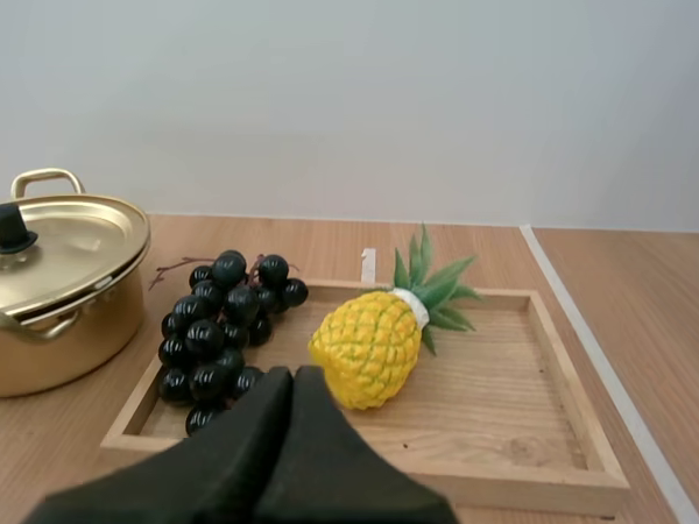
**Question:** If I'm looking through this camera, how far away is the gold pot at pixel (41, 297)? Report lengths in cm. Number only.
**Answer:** 24.9

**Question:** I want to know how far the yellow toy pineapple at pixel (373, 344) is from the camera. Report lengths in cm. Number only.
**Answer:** 23.9

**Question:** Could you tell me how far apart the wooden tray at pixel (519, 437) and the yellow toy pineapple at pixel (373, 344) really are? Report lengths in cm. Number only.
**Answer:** 10.0

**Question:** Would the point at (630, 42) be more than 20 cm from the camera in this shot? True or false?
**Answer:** True.

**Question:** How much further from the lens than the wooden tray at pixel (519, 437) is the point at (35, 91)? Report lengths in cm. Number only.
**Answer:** 18.8

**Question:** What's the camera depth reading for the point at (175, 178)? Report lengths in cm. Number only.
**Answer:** 48.1

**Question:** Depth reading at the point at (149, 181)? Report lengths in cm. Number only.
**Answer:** 48.5

